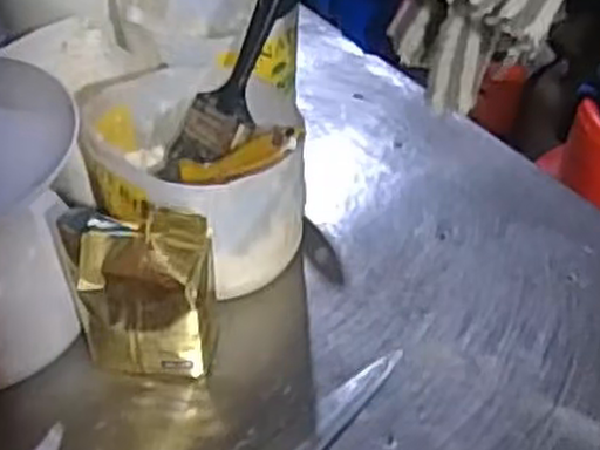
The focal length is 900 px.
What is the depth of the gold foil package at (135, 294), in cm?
71.2
